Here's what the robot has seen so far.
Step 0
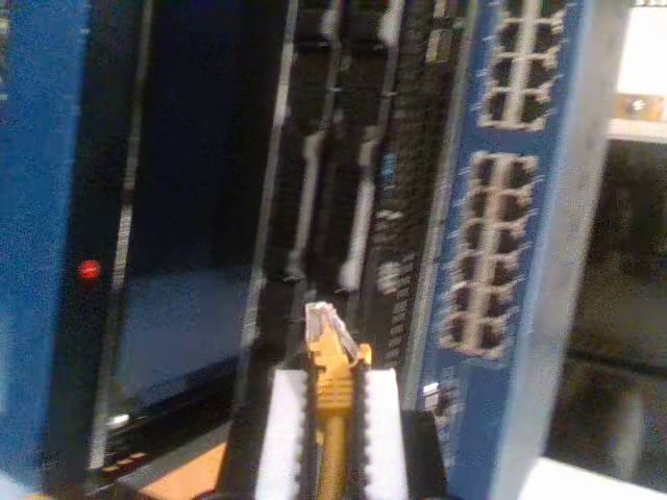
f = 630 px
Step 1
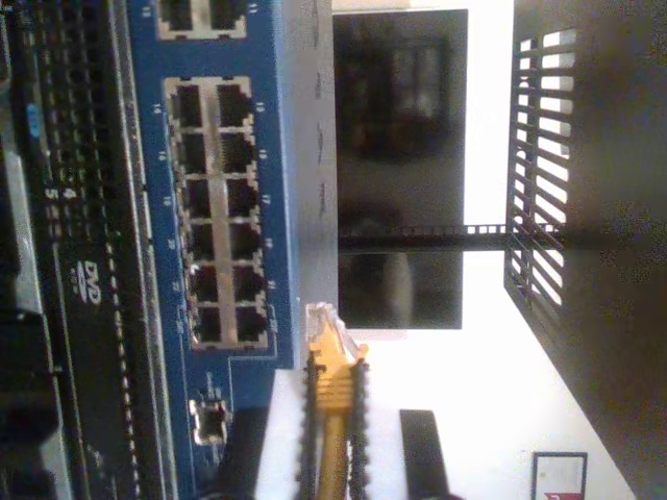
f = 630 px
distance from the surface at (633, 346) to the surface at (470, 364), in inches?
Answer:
Approx. 124.0 inches.
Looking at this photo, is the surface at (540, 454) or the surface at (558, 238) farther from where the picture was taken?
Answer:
The surface at (540, 454).
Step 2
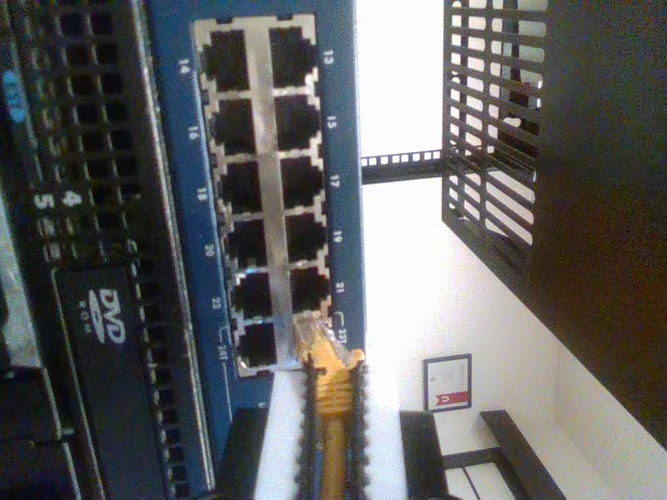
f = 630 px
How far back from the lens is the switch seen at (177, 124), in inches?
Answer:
Approx. 5.5 inches.
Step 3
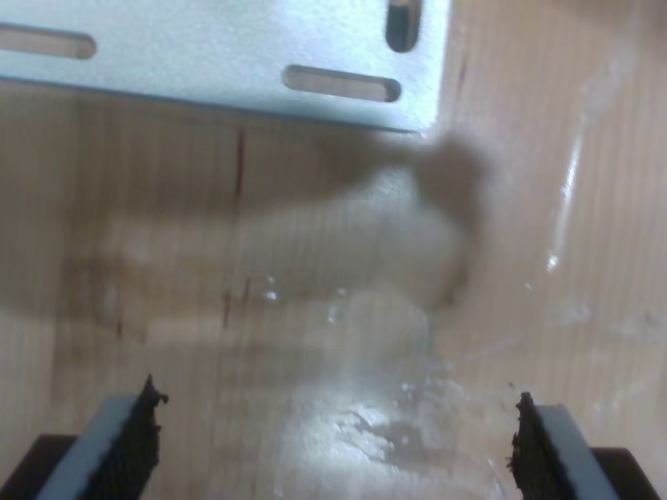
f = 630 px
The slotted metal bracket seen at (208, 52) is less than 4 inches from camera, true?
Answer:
Nope.
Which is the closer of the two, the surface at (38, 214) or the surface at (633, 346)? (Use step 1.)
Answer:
The surface at (38, 214).
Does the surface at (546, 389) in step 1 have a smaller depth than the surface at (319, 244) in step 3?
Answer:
Nope.
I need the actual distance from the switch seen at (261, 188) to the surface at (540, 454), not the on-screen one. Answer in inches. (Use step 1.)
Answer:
Approx. 146.3 inches.
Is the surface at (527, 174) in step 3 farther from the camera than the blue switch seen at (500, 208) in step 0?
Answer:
Nope.
